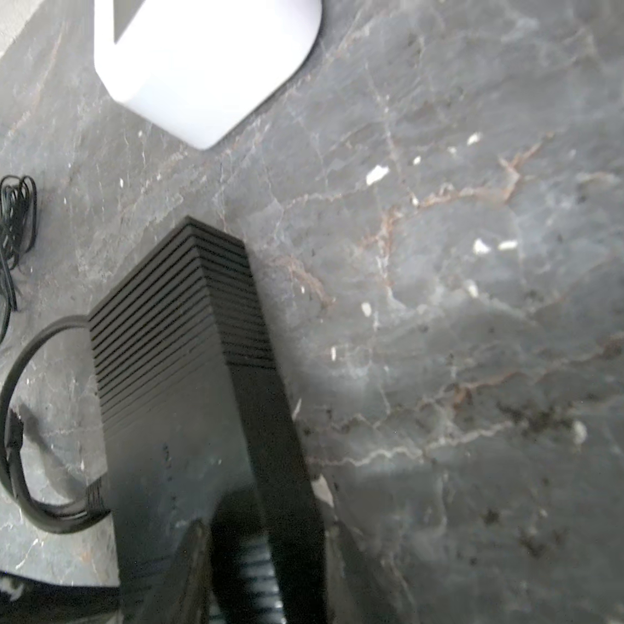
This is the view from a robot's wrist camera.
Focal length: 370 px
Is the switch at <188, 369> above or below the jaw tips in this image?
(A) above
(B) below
A
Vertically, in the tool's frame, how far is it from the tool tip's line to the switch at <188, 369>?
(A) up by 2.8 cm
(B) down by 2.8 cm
A
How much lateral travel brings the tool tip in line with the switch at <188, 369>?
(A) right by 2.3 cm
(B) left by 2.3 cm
B
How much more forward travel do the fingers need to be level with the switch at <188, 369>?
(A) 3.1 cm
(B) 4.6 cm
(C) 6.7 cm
A
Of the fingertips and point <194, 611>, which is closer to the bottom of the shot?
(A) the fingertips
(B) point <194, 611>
B
